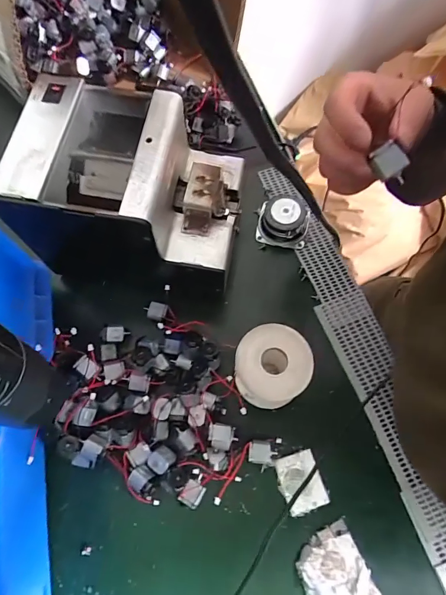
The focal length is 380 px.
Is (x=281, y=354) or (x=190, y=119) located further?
(x=190, y=119)

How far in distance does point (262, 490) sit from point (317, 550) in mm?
63

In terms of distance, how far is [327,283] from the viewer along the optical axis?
40.5 centimetres

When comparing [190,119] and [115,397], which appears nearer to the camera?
[115,397]

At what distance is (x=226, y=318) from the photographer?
0.43 meters

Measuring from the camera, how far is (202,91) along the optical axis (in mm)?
445

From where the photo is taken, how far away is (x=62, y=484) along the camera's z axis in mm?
334

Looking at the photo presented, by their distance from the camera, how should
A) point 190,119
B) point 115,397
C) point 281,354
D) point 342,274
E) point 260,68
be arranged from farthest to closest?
1. point 260,68
2. point 190,119
3. point 342,274
4. point 115,397
5. point 281,354

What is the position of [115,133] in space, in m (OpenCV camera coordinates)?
(-0.099, -0.152, 0.356)

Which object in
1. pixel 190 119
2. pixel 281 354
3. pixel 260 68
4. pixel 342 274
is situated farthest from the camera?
pixel 260 68

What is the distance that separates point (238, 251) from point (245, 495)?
244mm

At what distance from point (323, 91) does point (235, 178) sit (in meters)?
0.71

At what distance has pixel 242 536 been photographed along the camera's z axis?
32.7 cm

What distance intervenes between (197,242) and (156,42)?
0.31 metres

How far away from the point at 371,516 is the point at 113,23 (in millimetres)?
633

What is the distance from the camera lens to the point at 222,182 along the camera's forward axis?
35.1cm

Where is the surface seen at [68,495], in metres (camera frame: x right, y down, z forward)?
(-0.134, 0.171, 0.332)

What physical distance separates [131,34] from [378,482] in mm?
593

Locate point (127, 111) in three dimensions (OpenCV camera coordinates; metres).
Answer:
(-0.083, -0.162, 0.334)

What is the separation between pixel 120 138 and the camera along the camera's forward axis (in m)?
0.36

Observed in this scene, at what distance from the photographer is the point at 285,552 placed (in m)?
0.33

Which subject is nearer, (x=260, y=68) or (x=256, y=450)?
(x=256, y=450)

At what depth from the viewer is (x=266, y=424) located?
1.181ft
